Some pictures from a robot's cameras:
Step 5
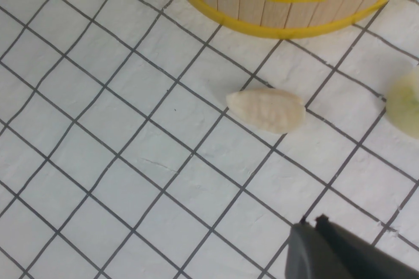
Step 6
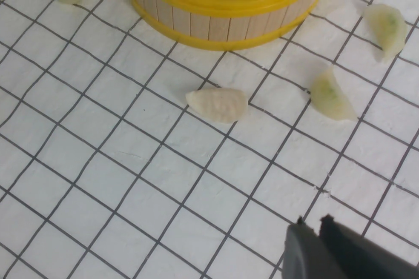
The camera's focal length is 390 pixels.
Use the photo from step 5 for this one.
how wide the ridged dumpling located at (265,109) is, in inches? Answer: Around 1.3 inches across.
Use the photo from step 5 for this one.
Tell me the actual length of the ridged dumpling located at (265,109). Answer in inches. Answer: I'd say 2.3 inches.
